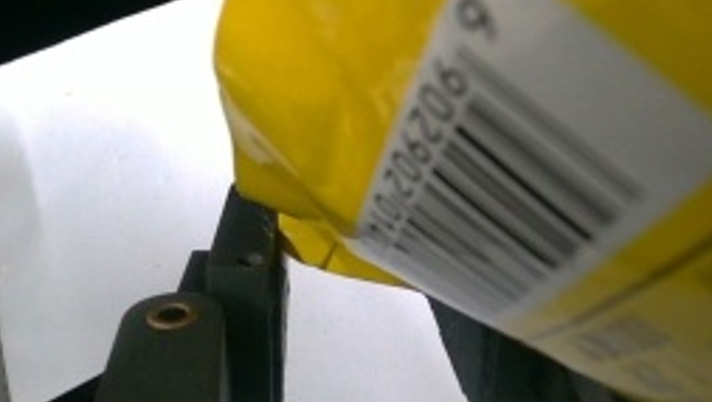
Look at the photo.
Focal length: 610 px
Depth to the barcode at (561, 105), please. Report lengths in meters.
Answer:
Depth: 0.046 meters.
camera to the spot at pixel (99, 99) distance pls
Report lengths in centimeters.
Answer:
32.3 centimeters, roughly.
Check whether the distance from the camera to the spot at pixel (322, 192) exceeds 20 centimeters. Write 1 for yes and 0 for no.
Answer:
0
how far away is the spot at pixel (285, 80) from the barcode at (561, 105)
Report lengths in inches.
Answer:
The distance is about 1.2 inches.
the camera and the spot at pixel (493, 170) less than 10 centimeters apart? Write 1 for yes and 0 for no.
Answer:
1
